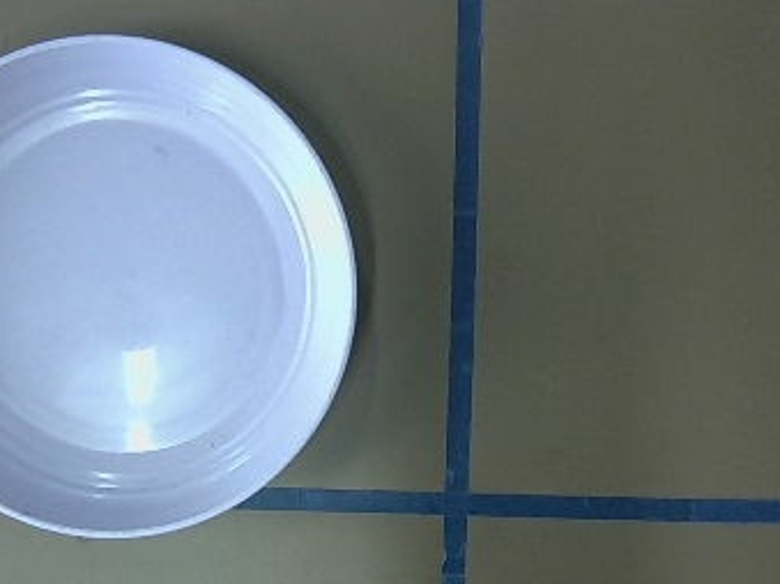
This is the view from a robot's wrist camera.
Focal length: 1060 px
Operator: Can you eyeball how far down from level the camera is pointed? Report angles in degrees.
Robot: 88 deg
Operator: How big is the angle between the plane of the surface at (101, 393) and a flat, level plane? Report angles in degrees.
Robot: 0 deg
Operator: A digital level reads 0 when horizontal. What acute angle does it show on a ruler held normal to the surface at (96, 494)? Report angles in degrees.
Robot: 49 deg
